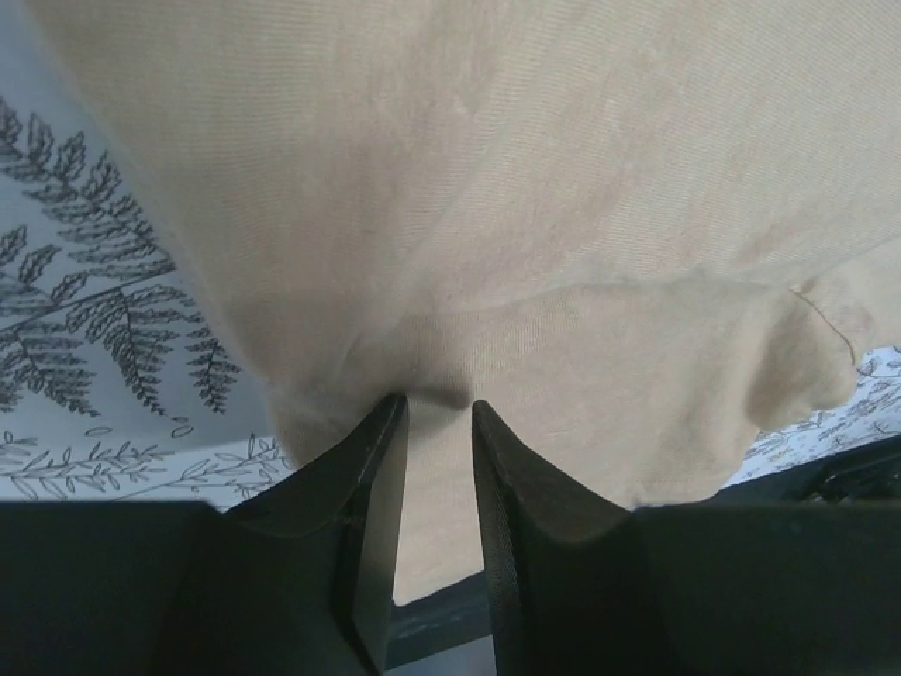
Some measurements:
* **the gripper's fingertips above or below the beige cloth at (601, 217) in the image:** below
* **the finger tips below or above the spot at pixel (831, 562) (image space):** above
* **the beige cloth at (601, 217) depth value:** 5 inches
